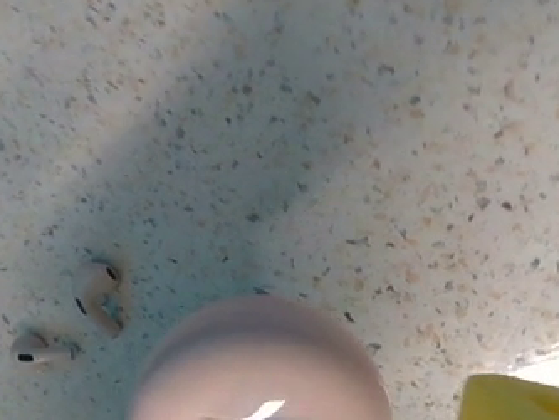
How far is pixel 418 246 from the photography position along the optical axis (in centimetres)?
18.8

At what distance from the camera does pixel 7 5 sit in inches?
8.58

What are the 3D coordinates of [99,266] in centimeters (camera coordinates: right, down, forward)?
(-6.6, 2.1, 23.8)

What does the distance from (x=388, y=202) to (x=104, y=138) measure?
0.099m

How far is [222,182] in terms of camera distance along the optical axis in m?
0.208

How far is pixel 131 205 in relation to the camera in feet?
0.748

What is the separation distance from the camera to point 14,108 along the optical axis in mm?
235

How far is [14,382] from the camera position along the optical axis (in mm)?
301

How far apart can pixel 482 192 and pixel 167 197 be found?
10.0cm

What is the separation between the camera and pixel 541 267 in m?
0.176

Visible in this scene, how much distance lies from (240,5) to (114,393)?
6.70 inches

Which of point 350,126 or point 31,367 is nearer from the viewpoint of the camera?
point 350,126

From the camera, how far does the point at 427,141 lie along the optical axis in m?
0.176

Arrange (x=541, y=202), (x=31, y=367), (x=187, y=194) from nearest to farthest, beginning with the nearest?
(x=541, y=202) → (x=187, y=194) → (x=31, y=367)

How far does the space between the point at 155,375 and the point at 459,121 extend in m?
0.099

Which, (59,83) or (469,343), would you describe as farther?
(59,83)

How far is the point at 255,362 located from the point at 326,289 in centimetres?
9.3

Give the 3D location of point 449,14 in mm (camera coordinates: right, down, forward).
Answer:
(41, -47, 161)

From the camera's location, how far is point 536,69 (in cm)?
15.8

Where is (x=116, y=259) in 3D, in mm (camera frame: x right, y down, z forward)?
(-61, 18, 241)

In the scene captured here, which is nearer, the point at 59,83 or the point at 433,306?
the point at 433,306

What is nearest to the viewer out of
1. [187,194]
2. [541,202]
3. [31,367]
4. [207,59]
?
[541,202]

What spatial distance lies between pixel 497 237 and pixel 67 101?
14.5 centimetres
